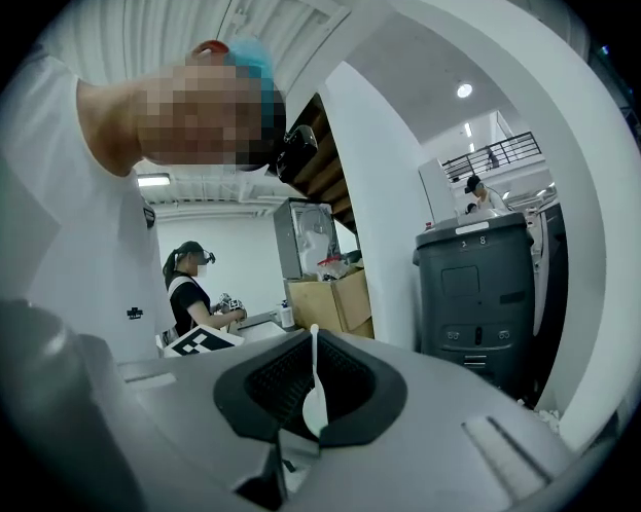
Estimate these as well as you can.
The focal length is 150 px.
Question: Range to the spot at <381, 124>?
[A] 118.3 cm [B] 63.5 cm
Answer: [A]

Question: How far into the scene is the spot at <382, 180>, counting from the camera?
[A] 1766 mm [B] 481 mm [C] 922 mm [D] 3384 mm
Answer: [C]

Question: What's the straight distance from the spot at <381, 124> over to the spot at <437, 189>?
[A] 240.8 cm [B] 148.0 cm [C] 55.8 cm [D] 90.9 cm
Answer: [D]

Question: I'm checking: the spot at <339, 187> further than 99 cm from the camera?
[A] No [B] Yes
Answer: [B]

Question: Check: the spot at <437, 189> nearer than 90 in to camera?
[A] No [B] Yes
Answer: [B]

